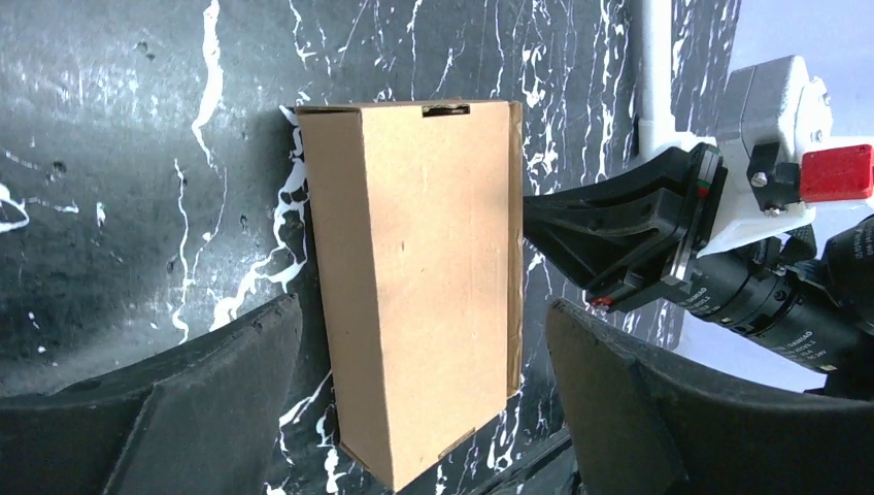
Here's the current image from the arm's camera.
Right now, the brown corrugated cardboard box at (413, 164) is 6.5 cm from the gripper tips.
